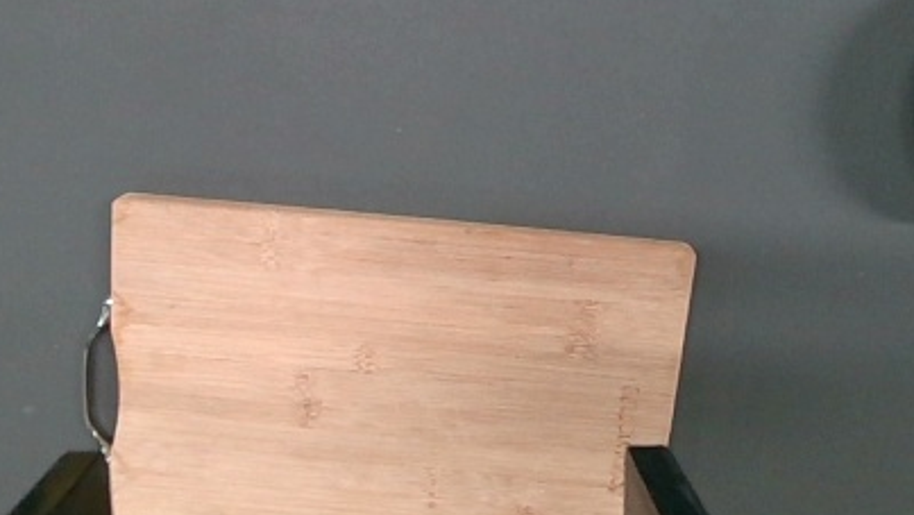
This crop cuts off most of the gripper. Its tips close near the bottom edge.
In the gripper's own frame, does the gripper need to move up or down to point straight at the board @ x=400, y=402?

down

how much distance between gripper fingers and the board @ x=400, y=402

14.1 inches

